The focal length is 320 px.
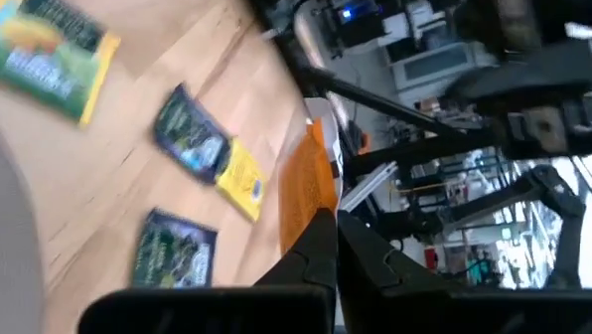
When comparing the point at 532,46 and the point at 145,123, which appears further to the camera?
the point at 145,123

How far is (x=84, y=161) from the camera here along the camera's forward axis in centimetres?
20.6

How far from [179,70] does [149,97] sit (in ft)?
0.17

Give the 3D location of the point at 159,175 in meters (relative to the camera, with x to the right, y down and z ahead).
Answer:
(-0.107, 0.007, 0.255)

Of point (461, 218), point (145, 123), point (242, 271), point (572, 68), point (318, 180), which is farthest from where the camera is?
point (461, 218)

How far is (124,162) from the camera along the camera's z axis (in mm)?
231

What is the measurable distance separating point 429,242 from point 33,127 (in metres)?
0.80

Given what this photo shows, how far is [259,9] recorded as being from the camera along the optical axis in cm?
45.4

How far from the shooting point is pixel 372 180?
0.61 meters

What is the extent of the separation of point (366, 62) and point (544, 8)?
422.1 cm

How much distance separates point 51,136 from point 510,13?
268mm

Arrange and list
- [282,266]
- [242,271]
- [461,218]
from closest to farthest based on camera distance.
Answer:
[282,266]
[242,271]
[461,218]

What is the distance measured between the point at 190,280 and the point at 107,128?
12.9 cm

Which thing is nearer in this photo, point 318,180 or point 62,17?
point 318,180

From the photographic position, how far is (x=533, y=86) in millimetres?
149

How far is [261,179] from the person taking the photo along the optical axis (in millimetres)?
381

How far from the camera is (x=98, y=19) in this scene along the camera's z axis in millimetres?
236

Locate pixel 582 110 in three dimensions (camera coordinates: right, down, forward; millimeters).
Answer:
(152, -30, 165)

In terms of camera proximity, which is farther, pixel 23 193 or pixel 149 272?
pixel 149 272

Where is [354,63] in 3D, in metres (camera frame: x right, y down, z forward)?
(0.743, -1.321, 4.092)

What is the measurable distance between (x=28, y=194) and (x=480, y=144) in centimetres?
59.1

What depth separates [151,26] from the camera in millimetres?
281

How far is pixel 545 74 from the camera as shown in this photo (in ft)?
0.48
